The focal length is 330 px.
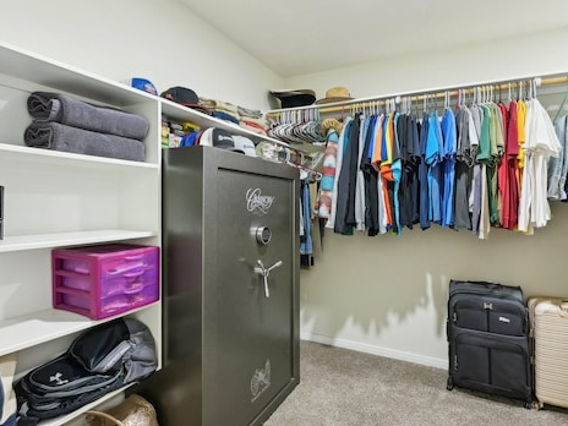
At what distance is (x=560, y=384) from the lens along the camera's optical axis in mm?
1819

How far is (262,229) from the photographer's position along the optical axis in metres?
1.82

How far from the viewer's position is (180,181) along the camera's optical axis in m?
1.52

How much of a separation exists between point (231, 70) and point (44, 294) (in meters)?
1.88

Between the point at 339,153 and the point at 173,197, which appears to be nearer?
the point at 173,197

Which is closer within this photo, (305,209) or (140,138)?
(140,138)

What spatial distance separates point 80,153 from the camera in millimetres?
1304

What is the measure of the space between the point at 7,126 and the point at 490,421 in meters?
2.74

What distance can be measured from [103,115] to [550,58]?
9.00 ft

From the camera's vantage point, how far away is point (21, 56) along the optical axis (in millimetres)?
1158

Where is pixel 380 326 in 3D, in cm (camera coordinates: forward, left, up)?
(272, -81, -94)

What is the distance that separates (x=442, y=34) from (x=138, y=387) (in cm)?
288

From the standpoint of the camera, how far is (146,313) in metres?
1.60

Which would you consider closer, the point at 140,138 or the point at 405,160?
the point at 140,138

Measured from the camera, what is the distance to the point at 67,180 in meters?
1.55

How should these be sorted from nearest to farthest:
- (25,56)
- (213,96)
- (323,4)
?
1. (25,56)
2. (323,4)
3. (213,96)

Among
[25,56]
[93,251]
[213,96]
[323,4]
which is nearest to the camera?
[25,56]

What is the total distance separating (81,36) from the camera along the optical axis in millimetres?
1610

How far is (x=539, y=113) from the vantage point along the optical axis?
176 cm

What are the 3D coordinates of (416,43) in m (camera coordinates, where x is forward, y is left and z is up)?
(2.40, -1.02, 1.29)

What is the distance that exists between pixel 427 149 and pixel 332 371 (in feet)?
5.64

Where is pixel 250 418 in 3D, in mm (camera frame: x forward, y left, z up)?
(1799, 167, -1080)

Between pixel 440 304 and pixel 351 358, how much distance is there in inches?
32.4
